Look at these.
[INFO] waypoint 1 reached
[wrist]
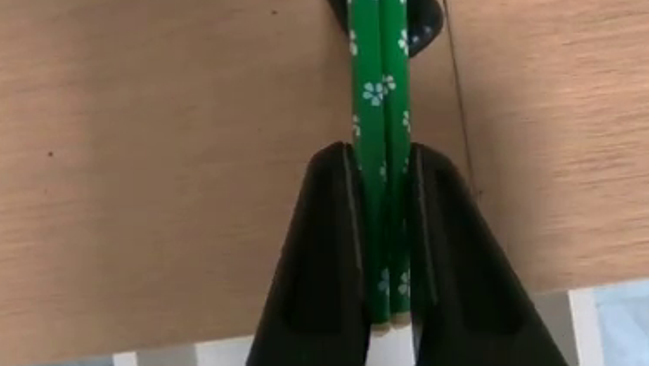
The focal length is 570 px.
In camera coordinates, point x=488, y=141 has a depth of 6 inches.
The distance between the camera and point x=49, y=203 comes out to 6 inches.
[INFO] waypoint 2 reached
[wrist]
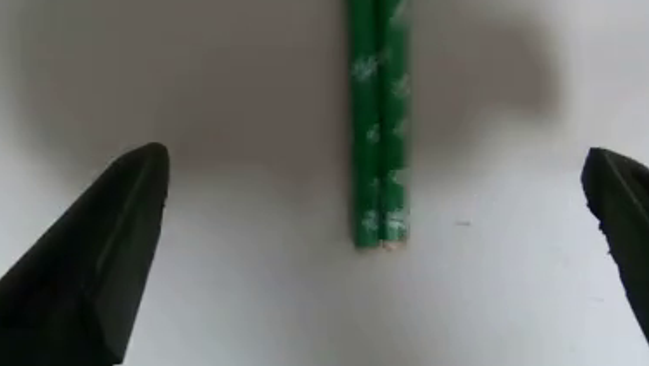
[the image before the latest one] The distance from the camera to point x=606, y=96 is 6 inches.
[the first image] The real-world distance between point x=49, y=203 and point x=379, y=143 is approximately 4 inches.
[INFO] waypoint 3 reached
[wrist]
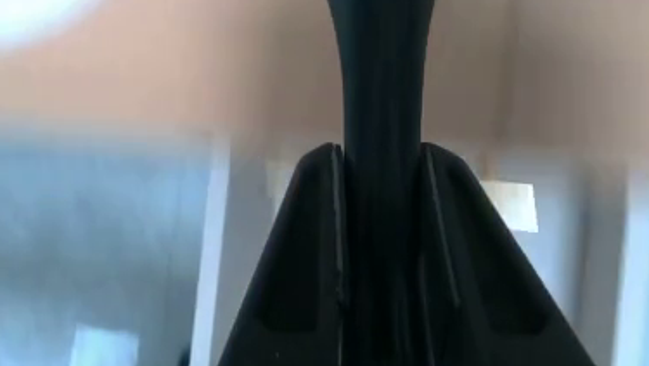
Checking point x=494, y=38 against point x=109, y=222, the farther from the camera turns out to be point x=109, y=222.
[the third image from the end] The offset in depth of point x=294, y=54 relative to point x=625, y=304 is -29 inches.
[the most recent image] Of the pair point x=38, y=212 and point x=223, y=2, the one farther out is point x=38, y=212.
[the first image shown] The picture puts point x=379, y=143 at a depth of 5 inches.
